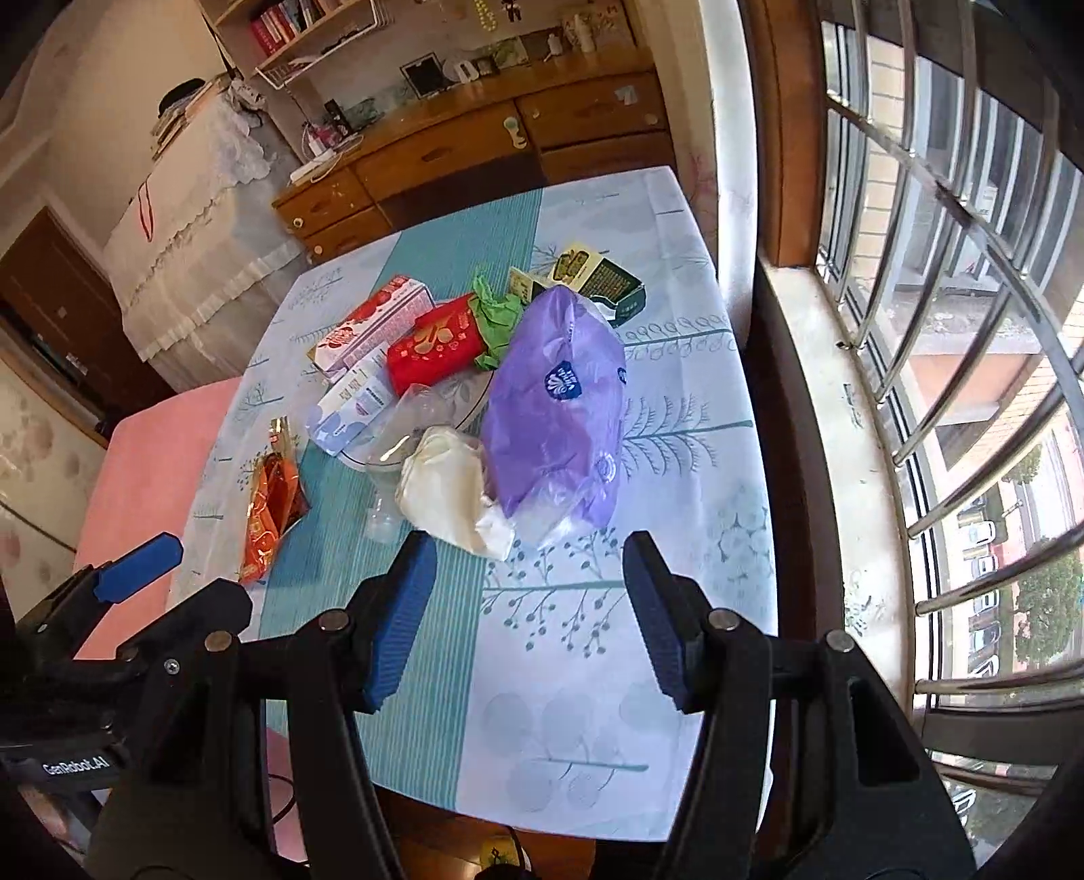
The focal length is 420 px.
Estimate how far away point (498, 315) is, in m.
0.321
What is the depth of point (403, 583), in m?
0.095
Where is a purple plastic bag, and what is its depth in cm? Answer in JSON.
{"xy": [551, 426], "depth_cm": 22.1}
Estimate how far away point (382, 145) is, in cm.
87.9
